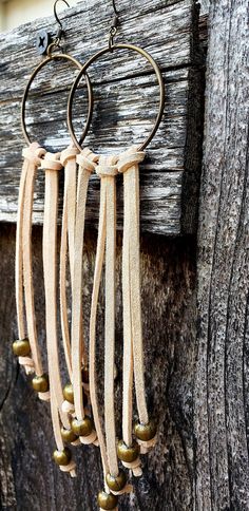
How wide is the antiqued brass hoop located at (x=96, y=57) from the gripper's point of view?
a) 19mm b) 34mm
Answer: b
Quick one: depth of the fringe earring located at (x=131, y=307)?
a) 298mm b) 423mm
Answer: a
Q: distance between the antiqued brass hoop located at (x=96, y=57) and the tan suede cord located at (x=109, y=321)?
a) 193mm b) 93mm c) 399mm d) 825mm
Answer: b
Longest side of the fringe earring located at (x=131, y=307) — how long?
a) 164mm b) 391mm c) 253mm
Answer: a
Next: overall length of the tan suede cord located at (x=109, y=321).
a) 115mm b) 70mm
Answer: a
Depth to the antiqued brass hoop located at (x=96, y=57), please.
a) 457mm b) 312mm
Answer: b
